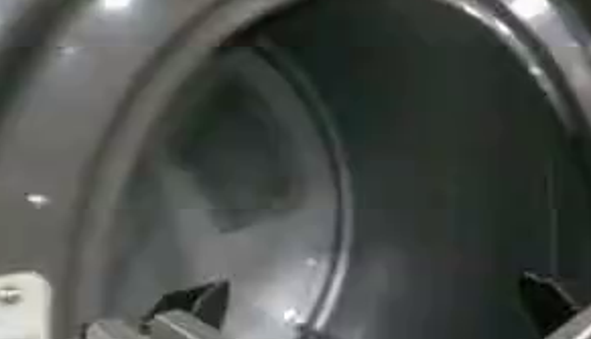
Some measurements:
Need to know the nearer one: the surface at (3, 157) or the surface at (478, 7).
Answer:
surface at (3, 157)
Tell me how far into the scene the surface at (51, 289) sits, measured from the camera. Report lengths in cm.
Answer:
36
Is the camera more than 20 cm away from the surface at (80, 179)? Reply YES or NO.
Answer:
YES.
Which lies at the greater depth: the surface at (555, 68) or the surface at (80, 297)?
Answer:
surface at (555, 68)
